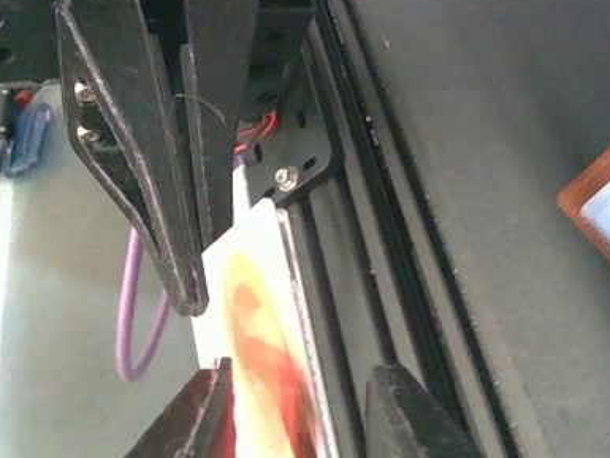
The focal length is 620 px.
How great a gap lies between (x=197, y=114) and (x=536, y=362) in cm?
18.7

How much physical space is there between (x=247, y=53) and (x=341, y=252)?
0.21 meters

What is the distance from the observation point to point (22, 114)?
74.0 centimetres

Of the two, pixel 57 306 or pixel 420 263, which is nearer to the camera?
pixel 420 263

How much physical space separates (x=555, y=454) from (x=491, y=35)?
0.20m

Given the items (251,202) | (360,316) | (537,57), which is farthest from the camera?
(251,202)

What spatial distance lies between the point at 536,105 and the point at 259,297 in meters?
0.23

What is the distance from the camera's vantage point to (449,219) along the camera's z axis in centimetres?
31.0

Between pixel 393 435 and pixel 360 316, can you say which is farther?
pixel 360 316

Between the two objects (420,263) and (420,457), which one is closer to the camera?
(420,457)

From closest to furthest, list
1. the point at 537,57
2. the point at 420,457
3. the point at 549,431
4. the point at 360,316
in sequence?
the point at 420,457 → the point at 549,431 → the point at 537,57 → the point at 360,316

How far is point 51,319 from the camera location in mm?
573

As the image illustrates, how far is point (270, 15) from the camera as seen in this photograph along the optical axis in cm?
18.2

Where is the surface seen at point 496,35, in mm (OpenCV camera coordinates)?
(100, -100, 318)

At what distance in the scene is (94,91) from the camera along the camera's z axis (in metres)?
0.14

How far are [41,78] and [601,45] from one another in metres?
0.24

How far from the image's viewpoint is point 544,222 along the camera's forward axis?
27.6 cm

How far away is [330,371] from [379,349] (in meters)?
0.03

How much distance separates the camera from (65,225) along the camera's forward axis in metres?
0.61

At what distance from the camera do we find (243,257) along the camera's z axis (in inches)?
4.23

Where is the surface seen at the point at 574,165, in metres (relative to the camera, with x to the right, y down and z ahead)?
(0.118, -0.028, 0.273)

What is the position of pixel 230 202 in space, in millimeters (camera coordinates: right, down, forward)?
(-18, -7, 148)

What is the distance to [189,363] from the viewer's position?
0.42 metres
